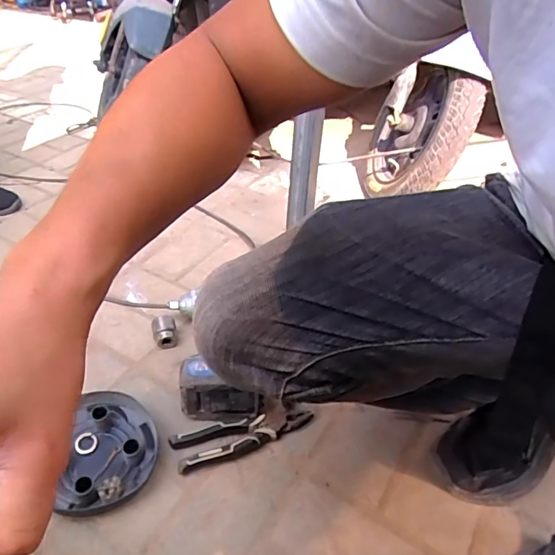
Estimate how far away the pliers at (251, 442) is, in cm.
63.5
